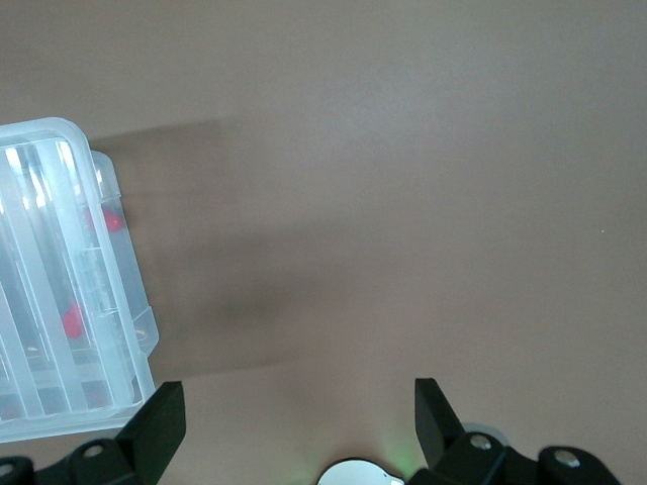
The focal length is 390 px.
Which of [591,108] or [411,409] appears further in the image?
[411,409]

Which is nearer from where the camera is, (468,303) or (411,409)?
(468,303)

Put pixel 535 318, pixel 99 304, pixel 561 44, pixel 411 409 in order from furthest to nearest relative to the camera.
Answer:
pixel 411 409, pixel 535 318, pixel 561 44, pixel 99 304

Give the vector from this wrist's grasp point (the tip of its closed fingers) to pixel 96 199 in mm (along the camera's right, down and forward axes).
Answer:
(-262, -113, 298)

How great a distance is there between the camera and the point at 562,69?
575 millimetres

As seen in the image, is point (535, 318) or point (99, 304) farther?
point (535, 318)

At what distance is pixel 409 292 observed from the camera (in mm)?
654

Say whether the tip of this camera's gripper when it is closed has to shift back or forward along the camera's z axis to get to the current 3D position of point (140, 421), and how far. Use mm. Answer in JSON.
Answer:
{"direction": "back", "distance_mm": 45}

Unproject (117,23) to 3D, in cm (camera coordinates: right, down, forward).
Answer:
(-31.0, -32.8, 57.6)

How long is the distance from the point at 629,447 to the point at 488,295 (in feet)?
1.317

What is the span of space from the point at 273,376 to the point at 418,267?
317 millimetres

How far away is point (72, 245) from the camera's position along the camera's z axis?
0.491 meters

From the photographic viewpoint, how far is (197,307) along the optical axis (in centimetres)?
66.8

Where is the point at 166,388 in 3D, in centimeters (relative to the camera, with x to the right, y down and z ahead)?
(-5.8, 5.2, 14.1)

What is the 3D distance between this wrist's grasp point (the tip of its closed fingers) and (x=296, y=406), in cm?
59.2

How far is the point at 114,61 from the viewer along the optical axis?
58.6 cm

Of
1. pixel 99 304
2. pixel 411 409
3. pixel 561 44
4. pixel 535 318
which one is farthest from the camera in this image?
pixel 411 409

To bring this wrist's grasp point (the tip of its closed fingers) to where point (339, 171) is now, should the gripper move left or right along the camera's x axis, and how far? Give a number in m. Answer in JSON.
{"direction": "right", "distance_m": 0.031}

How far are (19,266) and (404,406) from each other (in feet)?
2.081

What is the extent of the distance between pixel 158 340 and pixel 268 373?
202 mm

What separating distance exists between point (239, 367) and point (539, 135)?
0.623 metres

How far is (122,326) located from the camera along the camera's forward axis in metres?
0.504

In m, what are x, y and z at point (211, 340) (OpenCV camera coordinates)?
(-0.199, 0.167, 0.680)

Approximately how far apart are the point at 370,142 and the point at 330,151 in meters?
0.064

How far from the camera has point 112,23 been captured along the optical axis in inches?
22.67

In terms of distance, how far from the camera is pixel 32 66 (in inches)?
23.25

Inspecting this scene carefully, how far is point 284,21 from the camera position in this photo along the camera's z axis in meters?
0.570
